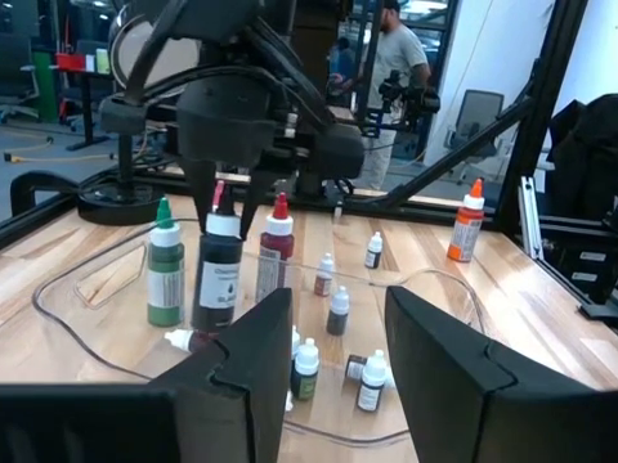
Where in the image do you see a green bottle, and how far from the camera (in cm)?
(162,263), 36.8 cm

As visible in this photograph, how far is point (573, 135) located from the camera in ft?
6.98

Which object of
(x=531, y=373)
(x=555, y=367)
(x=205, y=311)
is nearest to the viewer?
(x=531, y=373)

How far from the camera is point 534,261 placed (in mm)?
678

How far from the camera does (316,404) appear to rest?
32.4cm

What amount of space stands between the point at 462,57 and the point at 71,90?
3994 millimetres

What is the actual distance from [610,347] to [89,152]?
14.063ft

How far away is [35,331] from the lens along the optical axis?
36.1cm

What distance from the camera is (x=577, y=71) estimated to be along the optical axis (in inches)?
132.46

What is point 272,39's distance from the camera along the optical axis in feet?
0.86

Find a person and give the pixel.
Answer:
[398,64]

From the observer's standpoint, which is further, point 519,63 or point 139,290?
point 519,63

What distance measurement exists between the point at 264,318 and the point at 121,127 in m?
0.24

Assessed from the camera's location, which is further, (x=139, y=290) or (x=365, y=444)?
(x=139, y=290)

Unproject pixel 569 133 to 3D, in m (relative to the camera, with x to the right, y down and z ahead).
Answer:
(1.370, -0.518, 2.193)

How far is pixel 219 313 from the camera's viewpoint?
13.23 inches

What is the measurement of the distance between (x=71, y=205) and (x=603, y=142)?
230.5cm

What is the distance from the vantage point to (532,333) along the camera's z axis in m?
0.46

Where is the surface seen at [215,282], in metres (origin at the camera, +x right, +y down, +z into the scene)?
(-0.074, 0.040, 0.328)
